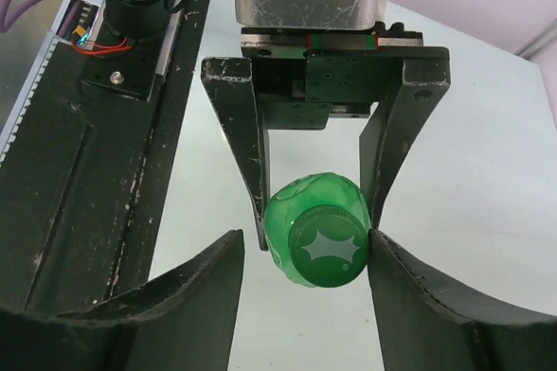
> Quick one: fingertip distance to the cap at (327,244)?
Roughly 1.6 centimeters.
